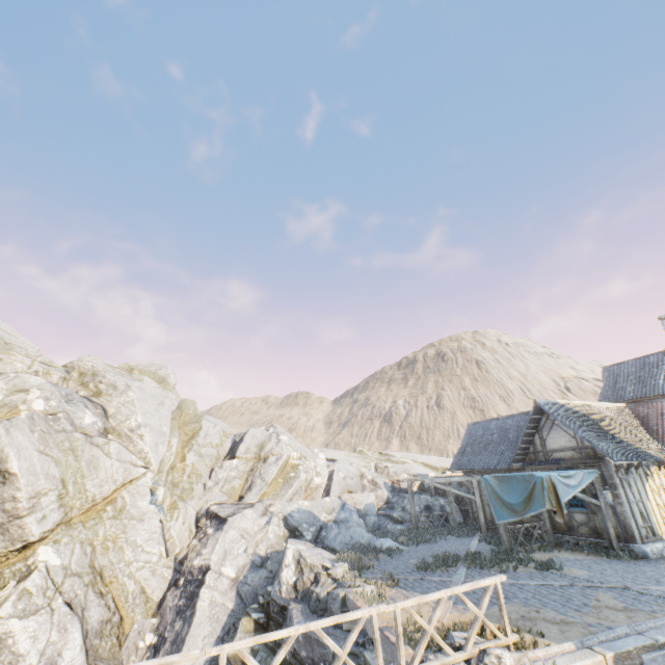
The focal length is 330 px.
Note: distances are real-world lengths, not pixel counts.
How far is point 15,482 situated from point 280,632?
1463cm

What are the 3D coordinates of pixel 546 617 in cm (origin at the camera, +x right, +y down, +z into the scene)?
(530, 708, 826)

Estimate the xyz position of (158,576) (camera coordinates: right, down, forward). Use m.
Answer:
(-8.11, 11.35, 15.49)

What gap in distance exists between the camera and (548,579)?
36.0 ft

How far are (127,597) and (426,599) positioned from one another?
14.8m

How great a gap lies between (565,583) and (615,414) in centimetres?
1177

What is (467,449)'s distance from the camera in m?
22.3

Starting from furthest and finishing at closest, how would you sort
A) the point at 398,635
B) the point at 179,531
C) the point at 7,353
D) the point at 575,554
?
the point at 7,353, the point at 179,531, the point at 575,554, the point at 398,635

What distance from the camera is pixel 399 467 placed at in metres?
32.4

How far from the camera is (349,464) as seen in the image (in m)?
27.0

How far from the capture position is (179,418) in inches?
955

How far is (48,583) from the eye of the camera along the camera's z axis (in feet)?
40.9

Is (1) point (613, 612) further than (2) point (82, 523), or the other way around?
(2) point (82, 523)

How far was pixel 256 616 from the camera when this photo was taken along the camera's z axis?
42.8 feet

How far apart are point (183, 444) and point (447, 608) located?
18877 millimetres

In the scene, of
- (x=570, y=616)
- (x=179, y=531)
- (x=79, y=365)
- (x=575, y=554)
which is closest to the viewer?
(x=570, y=616)

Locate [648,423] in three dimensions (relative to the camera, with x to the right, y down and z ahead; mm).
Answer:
(16965, 4875, 17828)

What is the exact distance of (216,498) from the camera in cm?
1978

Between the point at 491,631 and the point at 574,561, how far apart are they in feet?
29.6

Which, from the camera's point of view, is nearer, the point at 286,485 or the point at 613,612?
the point at 613,612

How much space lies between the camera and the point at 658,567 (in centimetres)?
1141

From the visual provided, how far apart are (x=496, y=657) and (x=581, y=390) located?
92020mm
